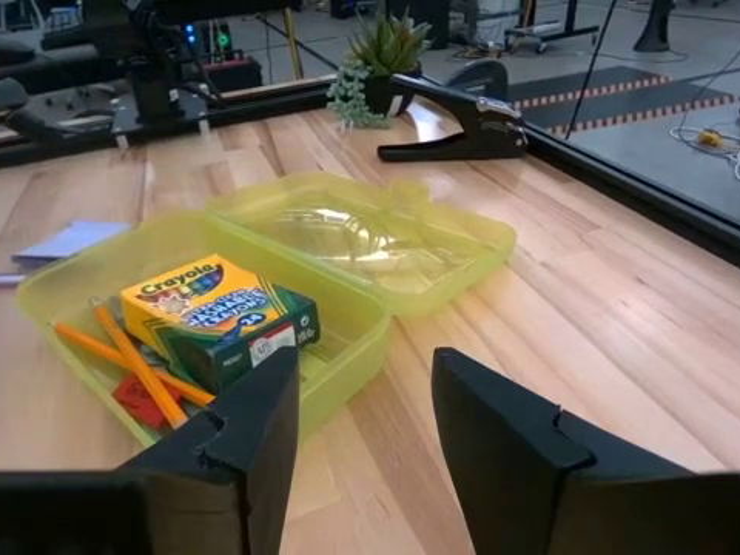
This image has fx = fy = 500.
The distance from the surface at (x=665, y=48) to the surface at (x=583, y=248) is 423.4cm.
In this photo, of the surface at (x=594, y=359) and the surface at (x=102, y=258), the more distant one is the surface at (x=102, y=258).
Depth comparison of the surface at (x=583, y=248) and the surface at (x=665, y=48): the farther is the surface at (x=665, y=48).
